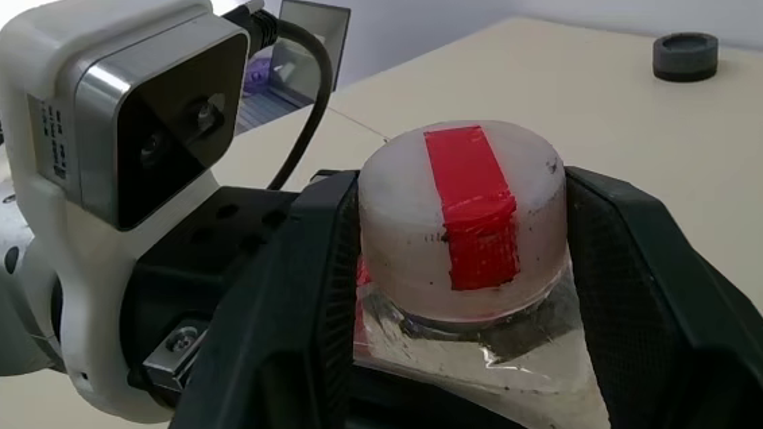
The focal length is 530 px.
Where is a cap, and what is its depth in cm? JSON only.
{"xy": [461, 216], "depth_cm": 8.5}
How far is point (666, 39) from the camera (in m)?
0.541
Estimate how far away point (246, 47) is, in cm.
12.6
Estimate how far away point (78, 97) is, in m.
0.097
